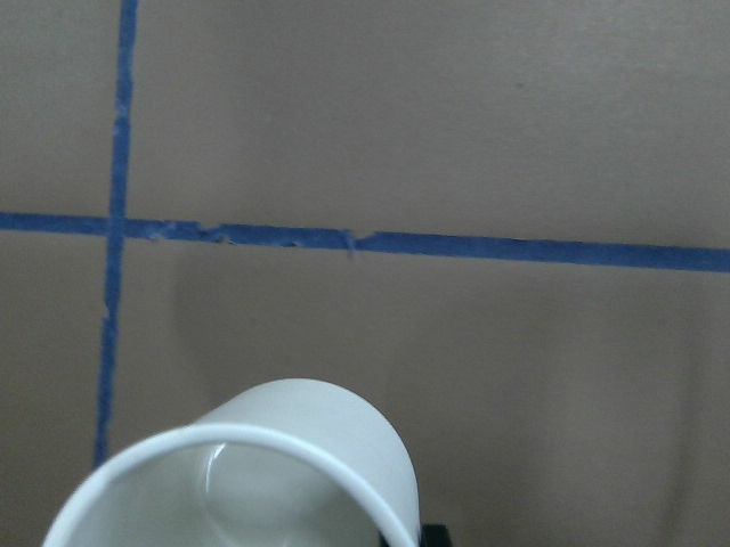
How much distance separates the camera from the point at column 81, row 143, in cm? No need to be exact.
From the look of it, the point at column 81, row 143 is 28 cm from the camera.
Estimate how far from the lens the point at column 391, row 287 is. Measure in cm. No need to be exact.
The estimated depth of the point at column 391, row 287 from the camera is 25 cm.
how much further is the point at column 332, row 47 than the point at column 225, row 410 from the cam
Measure in cm. No need to be exact.
The depth of the point at column 332, row 47 exceeds that of the point at column 225, row 410 by 10 cm.
What's the additional depth of the point at column 90, row 178 compared with the point at column 608, row 443, in cm? No need to be exact.
The front-to-back separation from the point at column 608, row 443 back to the point at column 90, row 178 is 5 cm.
More than 50 cm between the camera and the point at column 414, row 312? Reply YES or NO.
NO
Determine the distance from the point at column 391, row 287 to the point at column 608, row 443. Measure in cm. No need to be exact.
Measured point to point, the point at column 391, row 287 and the point at column 608, row 443 are 12 cm apart.
What's the length of the vector from the point at column 90, row 178 to the point at column 81, row 143, in cm? No need to be exact.
The straight-line distance between the point at column 90, row 178 and the point at column 81, row 143 is 2 cm.
